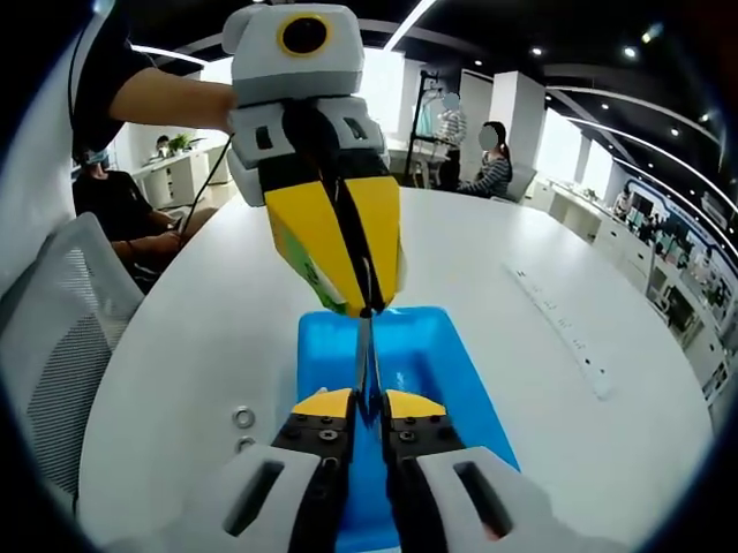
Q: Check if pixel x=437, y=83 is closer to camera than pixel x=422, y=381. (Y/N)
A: N.
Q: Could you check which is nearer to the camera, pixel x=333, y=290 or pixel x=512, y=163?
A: pixel x=333, y=290
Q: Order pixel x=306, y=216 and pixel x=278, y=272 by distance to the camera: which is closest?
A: pixel x=306, y=216
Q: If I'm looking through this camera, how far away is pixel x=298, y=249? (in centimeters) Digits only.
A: 7.5
